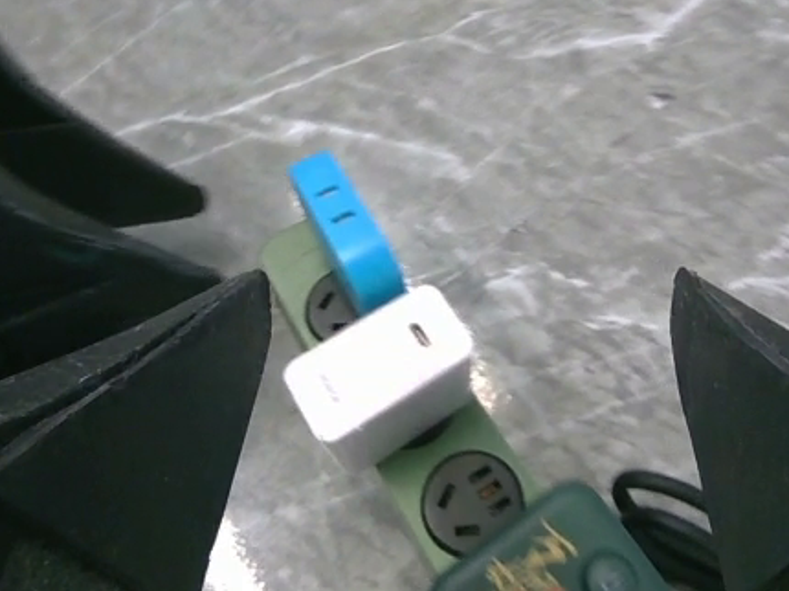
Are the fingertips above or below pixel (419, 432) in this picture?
above
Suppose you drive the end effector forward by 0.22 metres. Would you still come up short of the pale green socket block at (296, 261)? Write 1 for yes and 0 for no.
0
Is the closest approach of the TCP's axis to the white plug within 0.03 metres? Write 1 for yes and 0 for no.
0
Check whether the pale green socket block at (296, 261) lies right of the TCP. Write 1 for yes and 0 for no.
0
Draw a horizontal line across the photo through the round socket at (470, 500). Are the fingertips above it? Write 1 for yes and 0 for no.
1
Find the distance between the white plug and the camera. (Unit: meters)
around 0.219 metres
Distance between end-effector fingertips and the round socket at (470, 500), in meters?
around 0.136 metres
